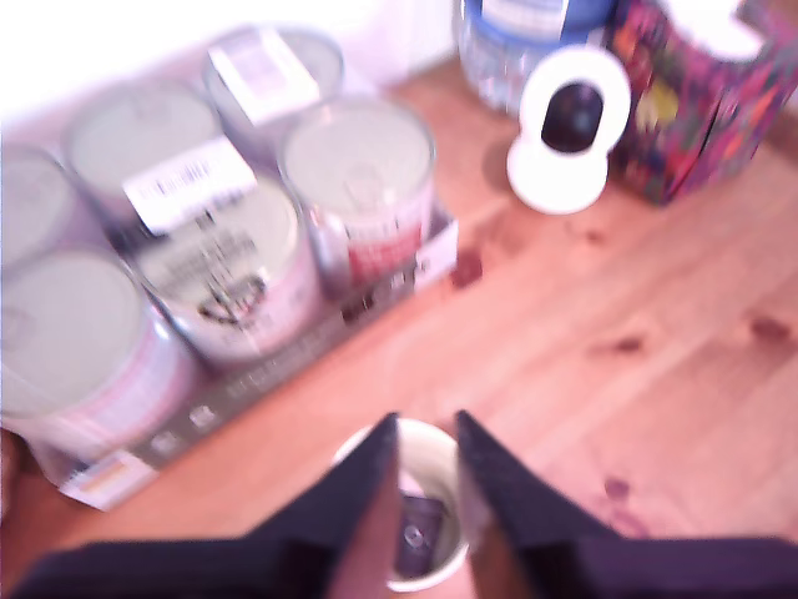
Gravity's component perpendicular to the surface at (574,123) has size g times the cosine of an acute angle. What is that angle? about 65 degrees
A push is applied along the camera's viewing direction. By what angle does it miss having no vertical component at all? about 60 degrees
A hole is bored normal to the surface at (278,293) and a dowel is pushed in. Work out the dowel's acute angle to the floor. about 4 degrees
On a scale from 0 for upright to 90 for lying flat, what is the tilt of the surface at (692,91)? about 1 degree
